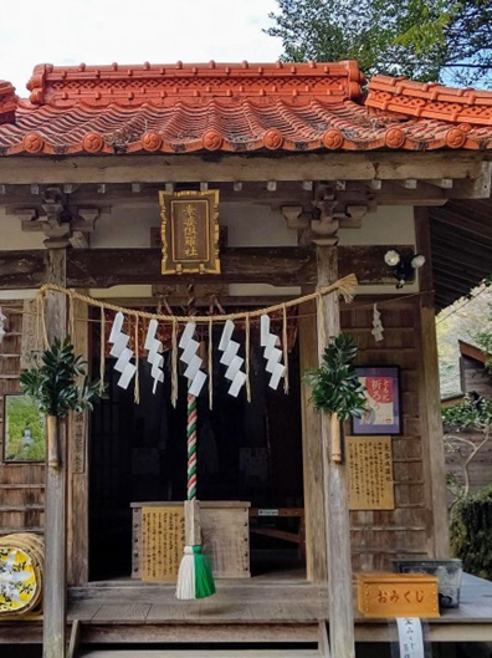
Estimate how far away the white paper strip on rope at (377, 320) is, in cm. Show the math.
Edges: (376, 303), (376, 342)
Real span ≈ 31.4 cm
Span in the image = 342 − 303 = 39 px
Focal length ≈ 740 px
Distance from the camera = focal length × real span / span in the image = 740 × 31.4 / 39 = 595.8 cm
